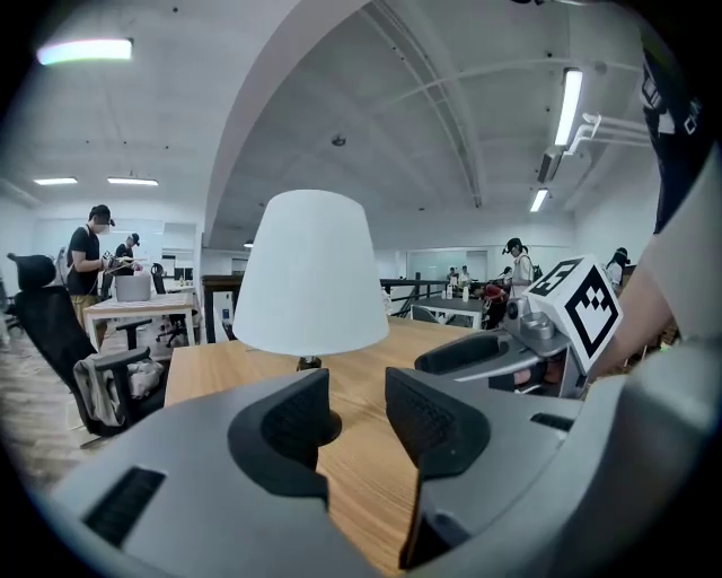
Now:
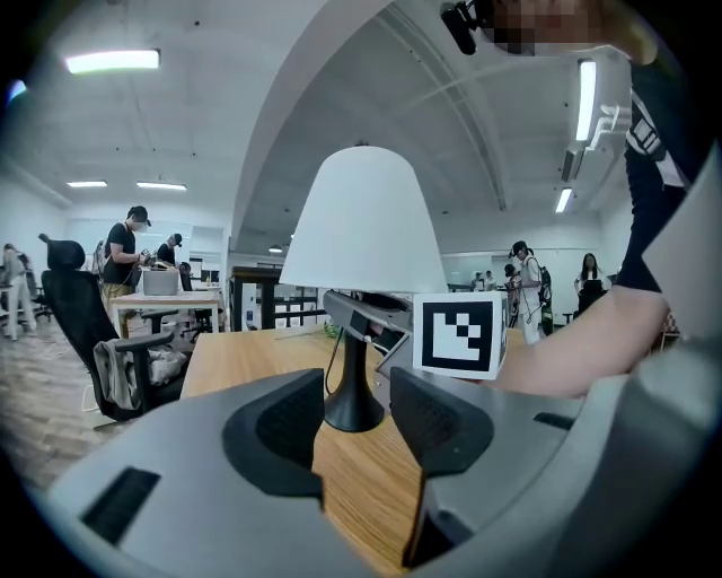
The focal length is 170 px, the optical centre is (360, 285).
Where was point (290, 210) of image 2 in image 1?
[265, 204]
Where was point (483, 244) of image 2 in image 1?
[458, 240]
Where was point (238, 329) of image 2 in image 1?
[211, 339]
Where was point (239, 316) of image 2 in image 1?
[212, 327]
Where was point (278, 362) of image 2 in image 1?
[247, 374]
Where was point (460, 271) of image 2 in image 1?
[437, 265]
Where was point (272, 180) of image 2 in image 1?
[247, 173]
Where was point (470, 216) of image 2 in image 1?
[447, 212]
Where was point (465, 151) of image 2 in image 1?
[443, 150]
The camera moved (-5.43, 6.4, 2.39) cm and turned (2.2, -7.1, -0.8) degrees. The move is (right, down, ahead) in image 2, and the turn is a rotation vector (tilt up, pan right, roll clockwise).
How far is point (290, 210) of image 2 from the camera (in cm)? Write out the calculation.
Match in image 1: (265, 204)
Lens distortion: too large to triangulate
Depth by eye ≈ 552.1 cm
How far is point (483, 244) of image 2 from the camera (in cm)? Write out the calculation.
Match in image 1: (458, 240)
Lens distortion: too large to triangulate
Depth by eye ≈ 502.9 cm
